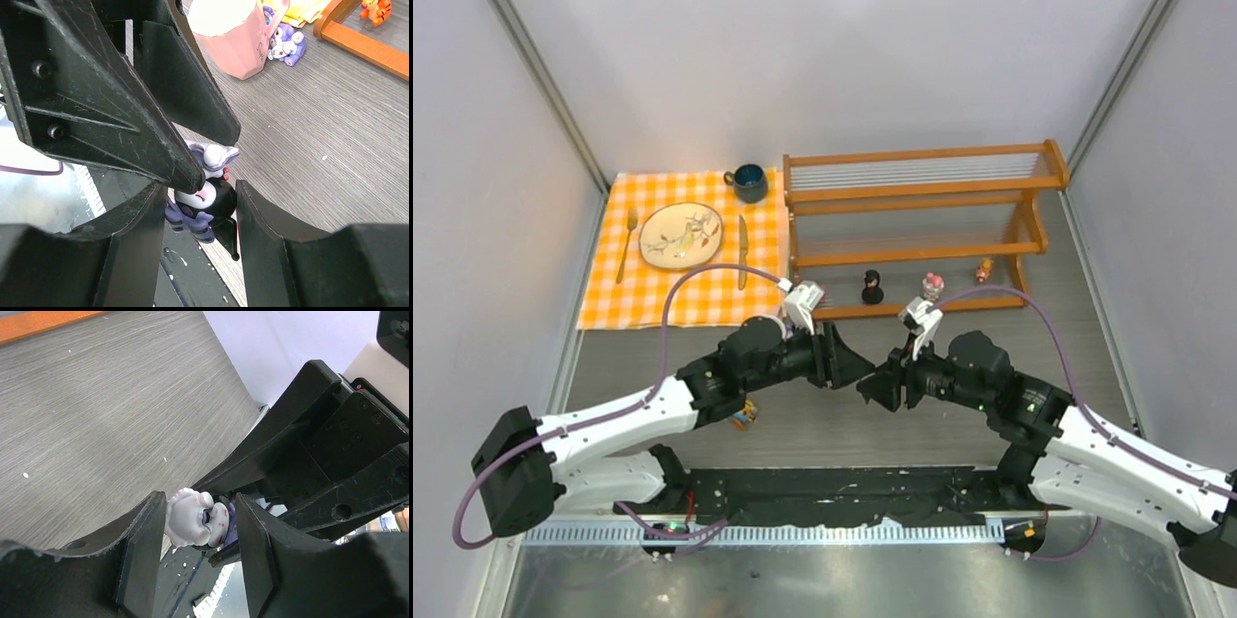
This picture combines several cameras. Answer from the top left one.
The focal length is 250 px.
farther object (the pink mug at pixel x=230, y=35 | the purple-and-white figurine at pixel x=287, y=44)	The purple-and-white figurine
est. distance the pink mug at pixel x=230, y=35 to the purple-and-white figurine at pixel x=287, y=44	94 millimetres
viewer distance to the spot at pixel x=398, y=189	256 millimetres
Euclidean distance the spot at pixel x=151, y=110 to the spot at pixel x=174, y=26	58 millimetres
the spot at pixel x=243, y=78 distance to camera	354 millimetres
